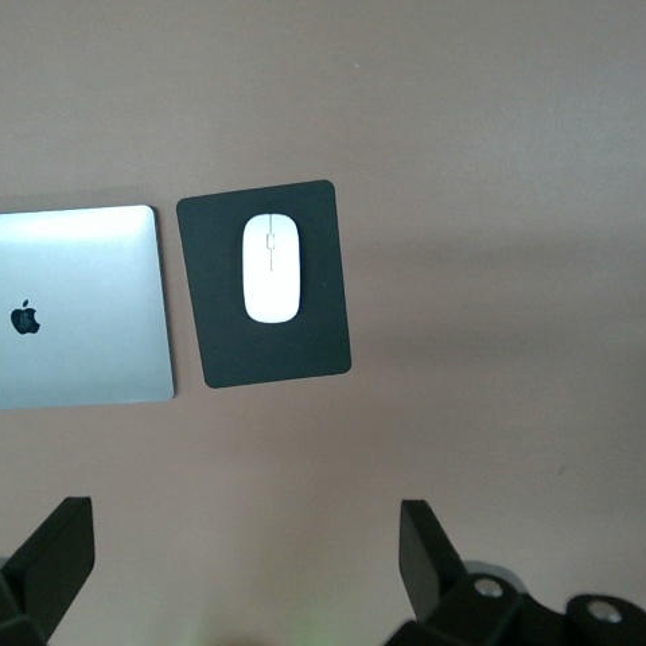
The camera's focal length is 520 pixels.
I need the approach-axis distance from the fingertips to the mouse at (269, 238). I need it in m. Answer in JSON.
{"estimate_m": 0.37}
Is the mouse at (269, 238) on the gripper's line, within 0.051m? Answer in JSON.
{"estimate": false}
